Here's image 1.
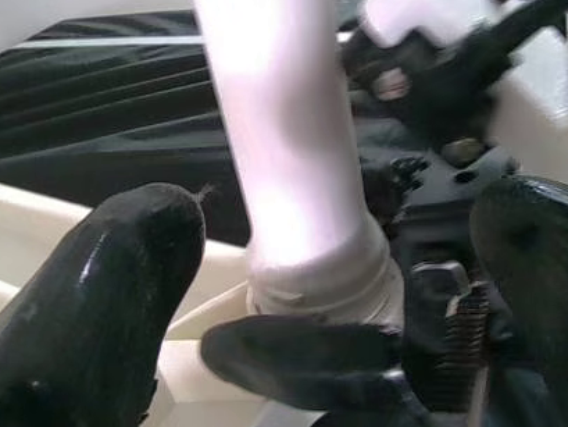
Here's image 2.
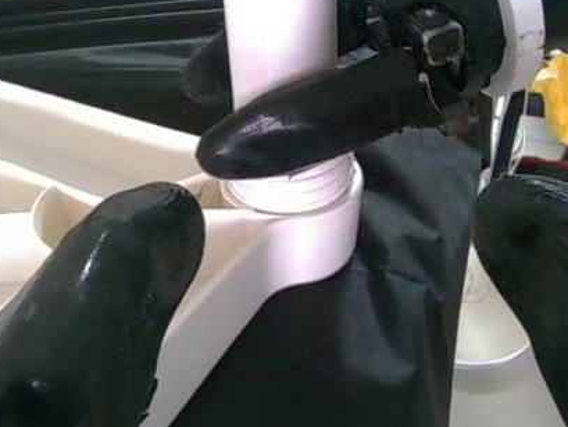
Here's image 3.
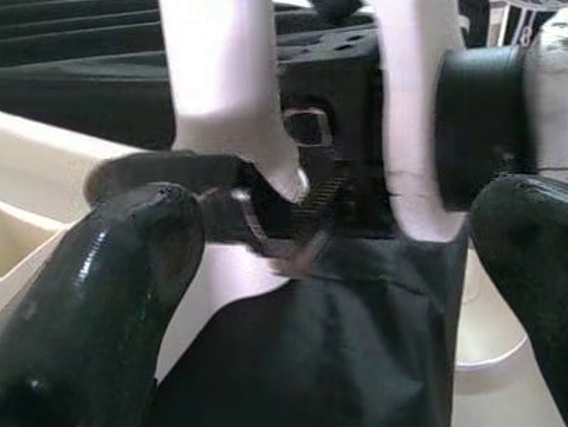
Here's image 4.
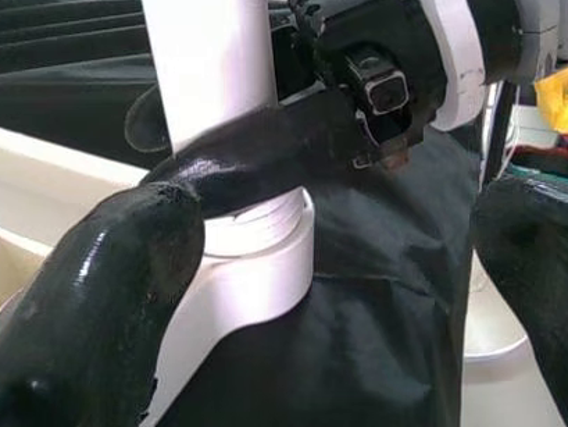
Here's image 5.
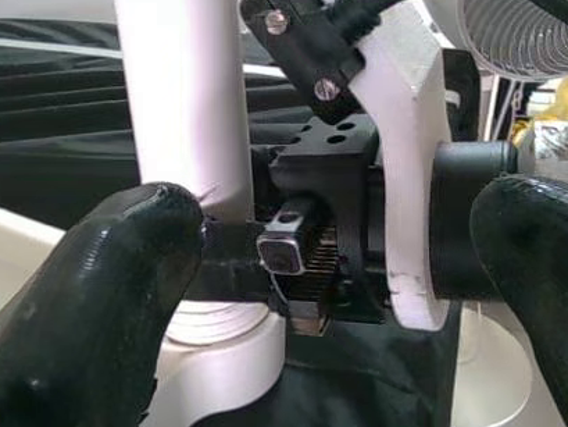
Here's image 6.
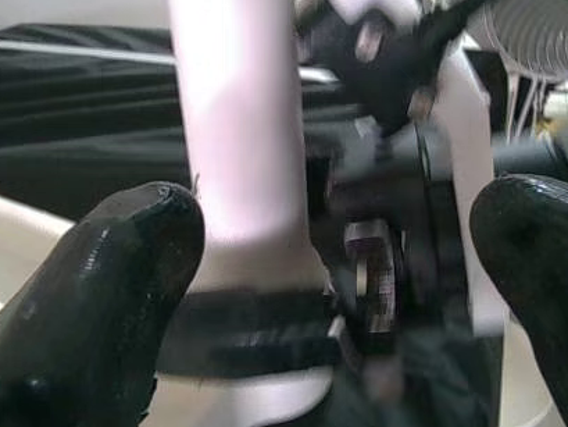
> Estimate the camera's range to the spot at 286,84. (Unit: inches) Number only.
5.8
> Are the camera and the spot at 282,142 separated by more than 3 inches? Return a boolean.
true
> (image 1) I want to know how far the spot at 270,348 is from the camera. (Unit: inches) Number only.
5.8
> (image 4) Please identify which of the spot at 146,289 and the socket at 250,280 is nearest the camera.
spot at 146,289
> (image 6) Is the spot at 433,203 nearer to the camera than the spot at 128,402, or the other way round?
spot at 128,402
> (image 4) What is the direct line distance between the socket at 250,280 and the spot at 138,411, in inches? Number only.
6.1
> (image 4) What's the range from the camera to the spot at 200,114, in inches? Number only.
6.5
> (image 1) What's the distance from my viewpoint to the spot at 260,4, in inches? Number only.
5.4
